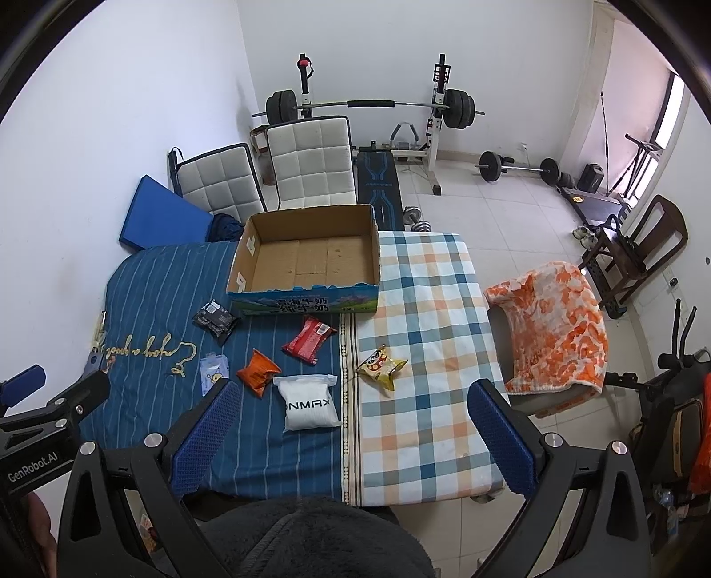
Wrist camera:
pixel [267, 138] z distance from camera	108 centimeters
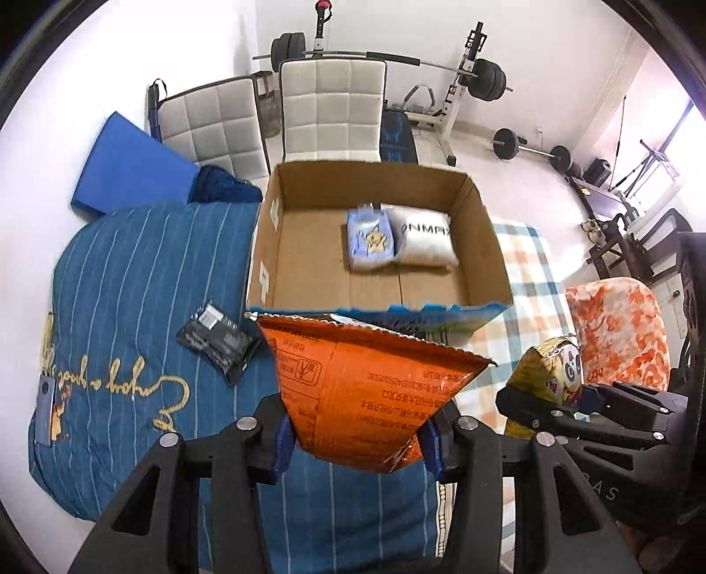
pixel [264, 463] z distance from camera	6 centimeters
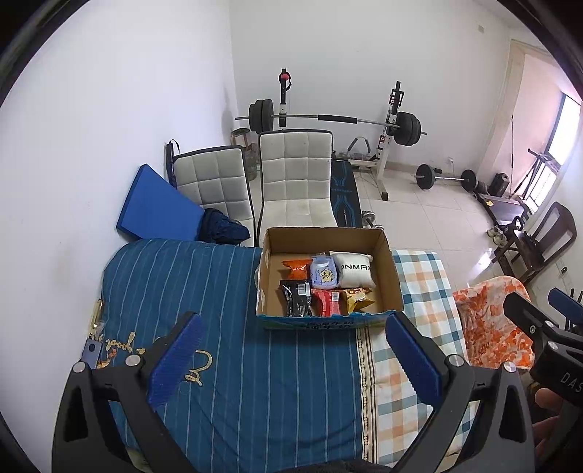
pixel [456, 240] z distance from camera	169 centimeters
